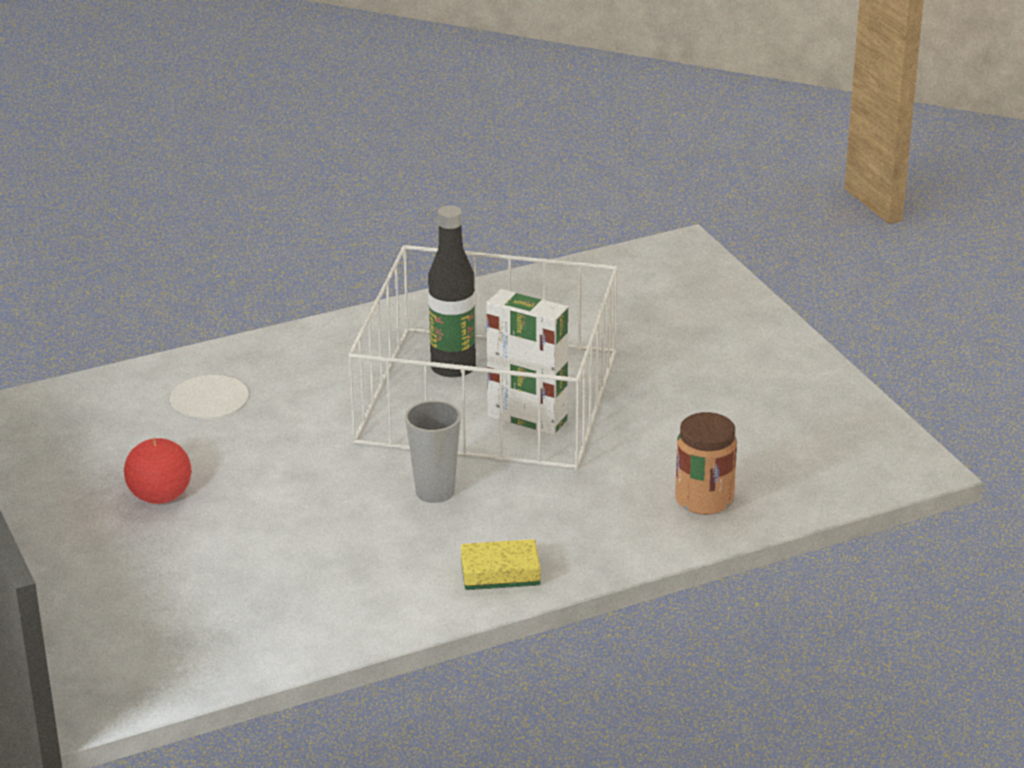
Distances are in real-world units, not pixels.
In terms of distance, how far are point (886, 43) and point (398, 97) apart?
1.303 meters

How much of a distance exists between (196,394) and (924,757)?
139.6 centimetres

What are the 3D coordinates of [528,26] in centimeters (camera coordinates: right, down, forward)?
(4.2, -91.9, 600.8)

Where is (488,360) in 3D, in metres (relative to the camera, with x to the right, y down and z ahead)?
(-0.030, -0.030, 2.933)

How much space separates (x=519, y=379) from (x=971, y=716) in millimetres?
1266

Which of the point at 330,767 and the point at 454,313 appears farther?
the point at 330,767

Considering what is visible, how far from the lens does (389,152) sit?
5.487 m

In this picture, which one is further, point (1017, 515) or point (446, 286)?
point (1017, 515)

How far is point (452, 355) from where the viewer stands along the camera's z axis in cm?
304.0

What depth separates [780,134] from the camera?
5553 millimetres

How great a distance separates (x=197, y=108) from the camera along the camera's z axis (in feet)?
18.666

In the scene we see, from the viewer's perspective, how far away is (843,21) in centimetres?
566.0

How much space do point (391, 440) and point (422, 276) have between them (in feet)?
6.912

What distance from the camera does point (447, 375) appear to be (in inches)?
120.38

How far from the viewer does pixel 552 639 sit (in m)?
3.968

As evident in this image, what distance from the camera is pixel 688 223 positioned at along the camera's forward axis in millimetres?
5190

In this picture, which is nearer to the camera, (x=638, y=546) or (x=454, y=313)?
(x=638, y=546)

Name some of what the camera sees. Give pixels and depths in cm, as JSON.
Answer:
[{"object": "box", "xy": [527, 350], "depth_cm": 289.5}, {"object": "jar", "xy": [706, 463], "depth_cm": 275.1}]
